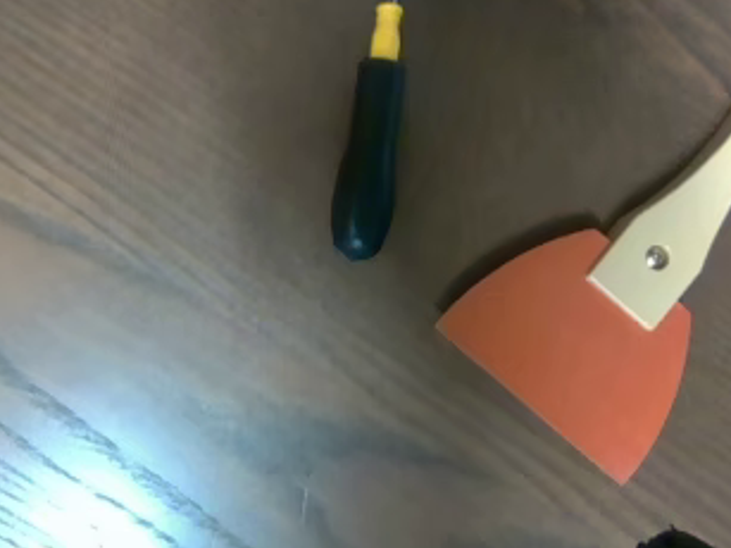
If I'm looking through this camera, how far away is the surface at (170, 499)?
around 0.299 m
Checking: how far is the surface at (10, 349) from my camera right now?
around 0.289 m
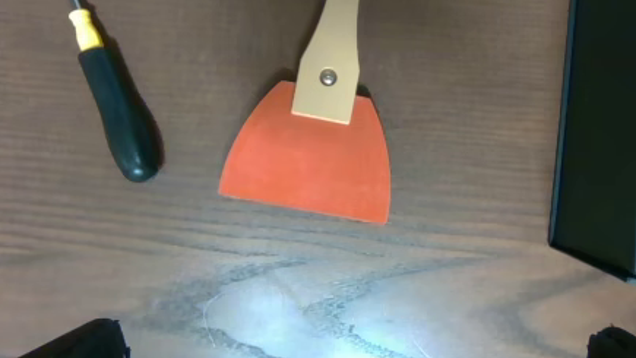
If I'm looking through this camera, how far away is the surface at (279, 95)?
around 0.270 m
Checking: how far is the surface at (91, 122) from my camera right now?
around 0.285 m
